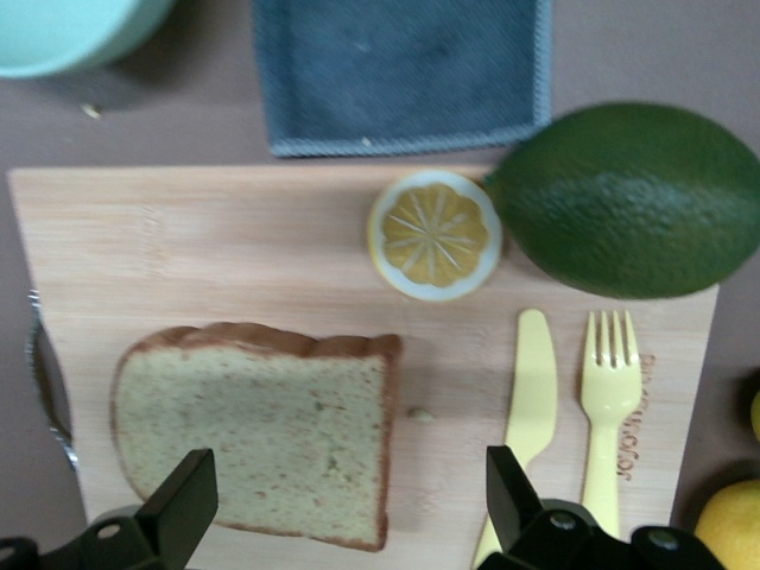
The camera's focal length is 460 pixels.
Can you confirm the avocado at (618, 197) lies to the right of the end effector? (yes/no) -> yes
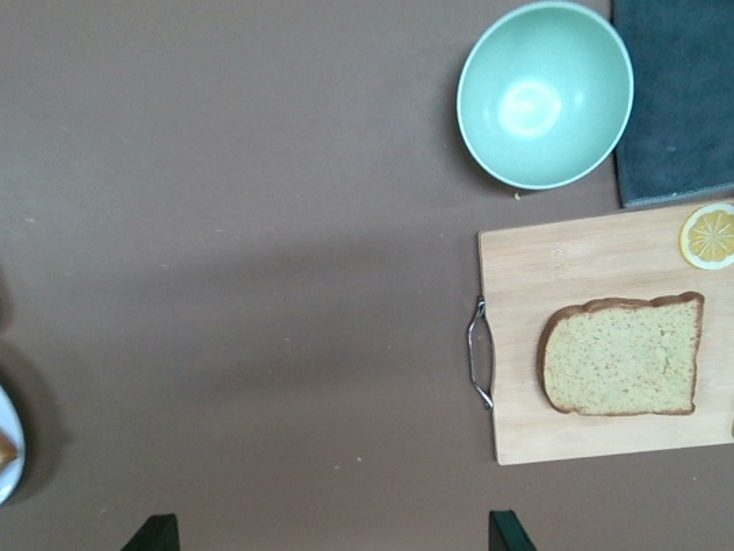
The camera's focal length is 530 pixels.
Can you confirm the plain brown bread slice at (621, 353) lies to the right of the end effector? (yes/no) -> yes
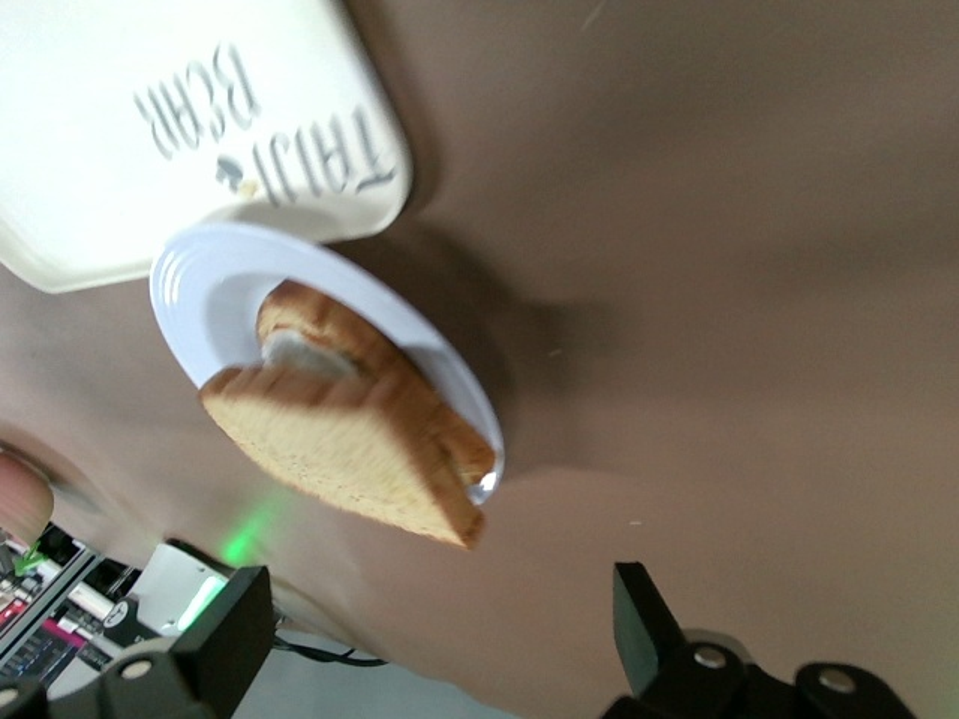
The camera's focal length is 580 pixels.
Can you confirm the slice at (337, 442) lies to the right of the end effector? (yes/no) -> no
